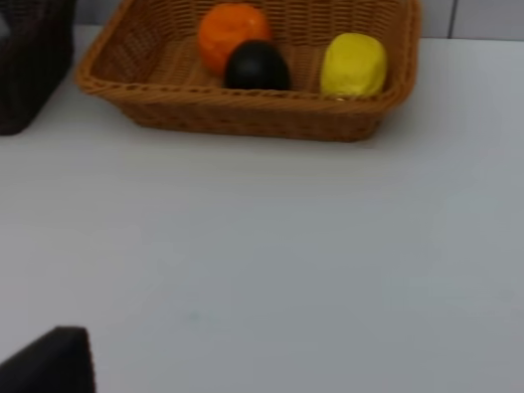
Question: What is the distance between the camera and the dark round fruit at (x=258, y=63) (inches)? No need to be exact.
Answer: 20 in

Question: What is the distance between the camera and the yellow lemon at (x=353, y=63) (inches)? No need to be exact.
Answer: 20 in

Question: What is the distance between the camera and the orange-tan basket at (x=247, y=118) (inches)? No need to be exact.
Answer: 21 in

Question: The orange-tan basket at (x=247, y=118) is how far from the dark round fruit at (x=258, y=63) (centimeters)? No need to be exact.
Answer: 5 cm

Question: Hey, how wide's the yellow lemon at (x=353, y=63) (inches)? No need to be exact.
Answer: 2 in

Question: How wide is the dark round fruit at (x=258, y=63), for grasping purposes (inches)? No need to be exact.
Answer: 2 in

